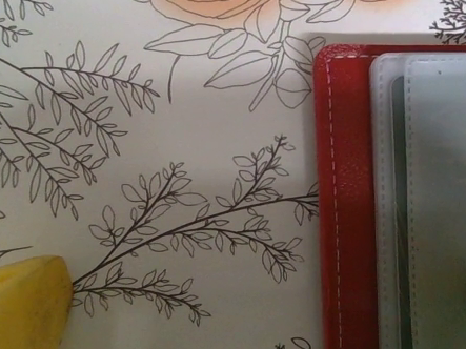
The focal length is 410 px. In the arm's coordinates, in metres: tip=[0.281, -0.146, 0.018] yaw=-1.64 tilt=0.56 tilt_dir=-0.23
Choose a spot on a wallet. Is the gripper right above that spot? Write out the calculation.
Wallet: pixel (414, 201)
Spot straight below the gripper: (268, 265)
Gap right in the picture ≈ 0.034 m
Gap up in the picture ≈ 0.015 m
Picture right, in the arm's axes = (cos(yaw), sin(yaw)) = (cos(-1.64), sin(-1.64)) = (-0.069, -0.998)
Picture up, in the arm's axes = (-sin(yaw), cos(yaw)) = (0.998, -0.069)
Move = gap right * picture right + gap up * picture up = 0.034 * (-0.069, -0.998) + 0.015 * (0.998, -0.069) = (0.013, -0.035) m
Goal = tip + move = (0.281, -0.146) + (0.013, -0.035) = (0.294, -0.181) m
Distance to move = sqrt(0.013^2 + (-0.035)^2) = 0.037 m
Lined up (within 0.02 m)? 0.037 >= 0.02, so no
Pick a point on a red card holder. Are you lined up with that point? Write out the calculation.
Red card holder: pixel (342, 64)
Spot straight below the gripper: (268, 265)
Gap right in the picture ≈ 0.019 m
Gap up in the picture ≈ 0.048 m
Picture right, in the arm's axes = (cos(yaw), sin(yaw)) = (cos(-1.64), sin(-1.64)) = (-0.069, -0.998)
Picture up, in the arm's axes = (-sin(yaw), cos(yaw)) = (0.998, -0.069)
Move = gap right * picture right + gap up * picture up = 0.019 * (-0.069, -0.998) + 0.048 * (0.998, -0.069) = (0.047, -0.022) m
Goal = tip + move = (0.281, -0.146) + (0.047, -0.022) = (0.328, -0.168) m
Distance to move = sqrt(0.047^2 + (-0.022)^2) = 0.052 m
Lined up (within 0.02 m)? 0.052 >= 0.02, so no
